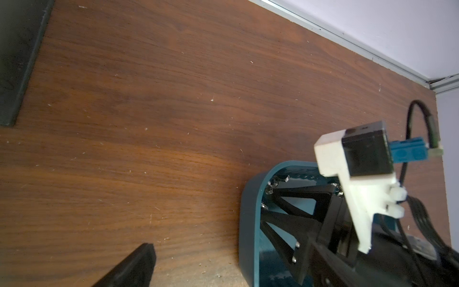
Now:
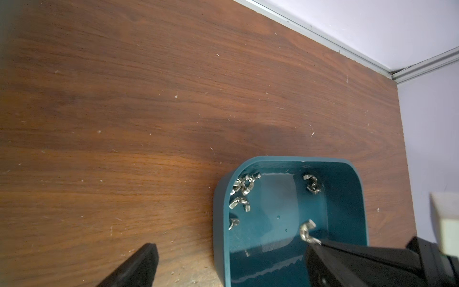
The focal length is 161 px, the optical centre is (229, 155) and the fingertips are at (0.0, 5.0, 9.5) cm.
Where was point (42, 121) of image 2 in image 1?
[102, 117]
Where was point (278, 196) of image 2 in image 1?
[304, 202]
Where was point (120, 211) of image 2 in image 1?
[159, 202]
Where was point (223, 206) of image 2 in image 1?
[257, 205]
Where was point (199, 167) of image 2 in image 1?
[229, 167]
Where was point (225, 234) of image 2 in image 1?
[255, 231]
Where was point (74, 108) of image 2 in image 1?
[128, 107]
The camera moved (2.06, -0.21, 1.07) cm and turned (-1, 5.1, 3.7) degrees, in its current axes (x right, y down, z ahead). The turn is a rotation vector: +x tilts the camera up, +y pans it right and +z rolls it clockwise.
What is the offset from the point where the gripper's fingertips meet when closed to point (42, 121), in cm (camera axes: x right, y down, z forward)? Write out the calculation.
In image 1: (102, 117)
Lens distortion: small
Without the rotation = (102, 117) rotated by (1, -5.1, -3.7) degrees = (74, 120)
Disparity in x = 74 − 42 = 32 px
Pixels from centre = 74 − 229 = -155 px
Depth = (focal length × move right − pixels from centre × move ahead) / disparity = (161 × 2.06 − (-155) × 1.07) / 32 = (331.66 − (-165.85)) / 32 = 497.51 / 32 = 15.5 cm
Right of the camera = (x − centre x) × depth / focal length = (42 − 229) × 15.5 / 161 = -18.0 cm
Down from the camera = (y − centre y) × depth / focal length = (121 − 155) × 15.5 / 161 = -3.3 cm
From the fingertips = (right, down, depth) − fingertips = (-18.0, -3.3, 15.5) − (0.0, 5.0, 9.5) = (-18.0, -8.3, 6.0) cm
Would the fingertips close on that exact spot? no
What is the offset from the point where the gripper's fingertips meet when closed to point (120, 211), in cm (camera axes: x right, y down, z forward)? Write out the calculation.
In image 1: (159, 202)
Lens distortion: small
Without the rotation = (159, 202) rotated by (1, -5.1, -3.7) degrees = (145, 206)
Disparity in x = 145 − 120 = 25 px
Pixels from centre = 145 − 229 = -84 px
Depth = (focal length × move right − pixels from centre × move ahead) / disparity = (161 × 2.06 − (-84) × 1.07) / 25 = (331.66 − (-89.88)) / 25 = 421.54 / 25 = 16.9 cm
Right of the camera ≈ -11.5 cm
Down from the camera ≈ 5.5 cm
From the fingertips = (right, down, depth) − fingertips = (-11.5, 5.5, 16.9) − (0.0, 5.0, 9.5) = (-11.5, 0.5, 7.4) cm
Would the fingertips close on that exact spot? no
